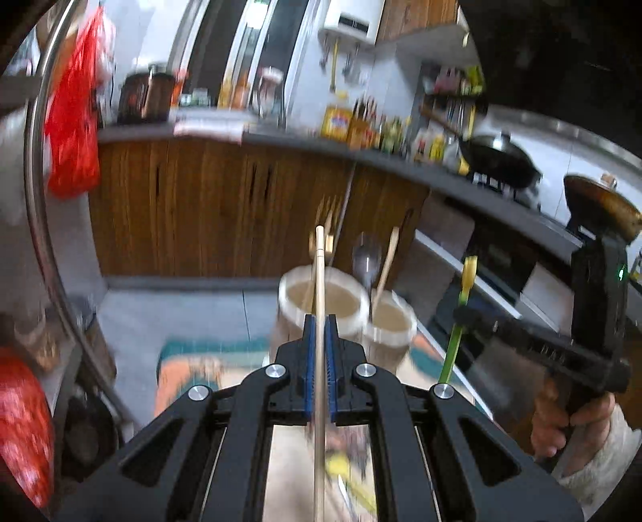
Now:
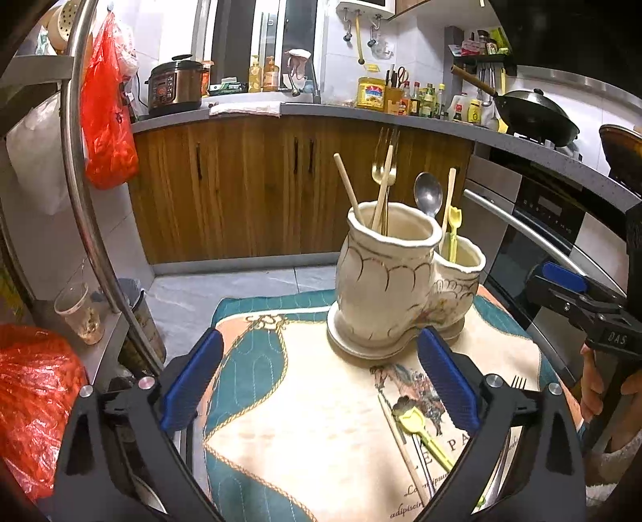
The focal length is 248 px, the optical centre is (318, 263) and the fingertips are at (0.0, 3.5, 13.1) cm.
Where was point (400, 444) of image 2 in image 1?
[325, 485]
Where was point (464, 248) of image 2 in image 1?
[396, 311]
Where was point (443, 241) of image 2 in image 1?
[377, 306]
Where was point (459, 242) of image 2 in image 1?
[393, 303]
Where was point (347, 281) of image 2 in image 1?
[275, 344]
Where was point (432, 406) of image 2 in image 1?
[358, 457]
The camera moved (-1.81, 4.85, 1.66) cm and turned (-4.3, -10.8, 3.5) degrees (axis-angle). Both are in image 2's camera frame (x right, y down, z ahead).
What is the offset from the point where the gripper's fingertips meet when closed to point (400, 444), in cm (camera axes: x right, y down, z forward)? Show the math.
In image 1: (325, 485)
Lens distortion: too large to triangulate
Depth ≈ 17.2 cm
Right of the camera ≈ 7.5 cm
Down from the camera ≈ 16.5 cm
From the fingertips = (right, down, depth) − fingertips = (7.5, 16.5, 17.2) − (0.0, 3.5, 13.1) = (7.5, 13.0, 4.1) cm
Between the fingers? no
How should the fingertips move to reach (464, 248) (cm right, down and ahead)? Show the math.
In image 1: (396, 311)
Lens distortion: too large to triangulate
Depth ≈ 26.1 cm
Right of the camera ≈ 17.7 cm
Down from the camera ≈ -1.9 cm
From the fingertips = (right, down, depth) − fingertips = (17.7, -1.9, 26.1) − (0.0, 3.5, 13.1) = (17.7, -5.4, 13.0) cm
Between the fingers? no
